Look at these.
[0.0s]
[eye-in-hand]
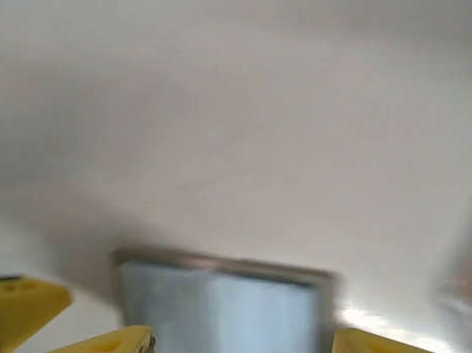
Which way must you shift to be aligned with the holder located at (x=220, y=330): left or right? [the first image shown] left
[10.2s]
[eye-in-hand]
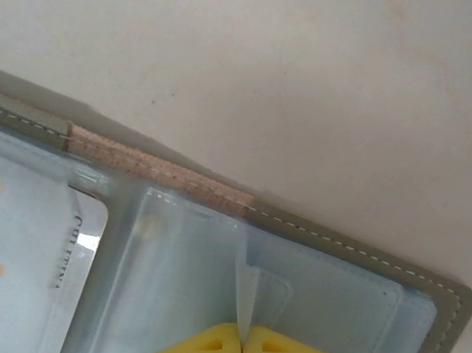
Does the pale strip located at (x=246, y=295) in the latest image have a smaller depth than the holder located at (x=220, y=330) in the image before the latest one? yes
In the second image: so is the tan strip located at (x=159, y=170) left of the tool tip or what yes
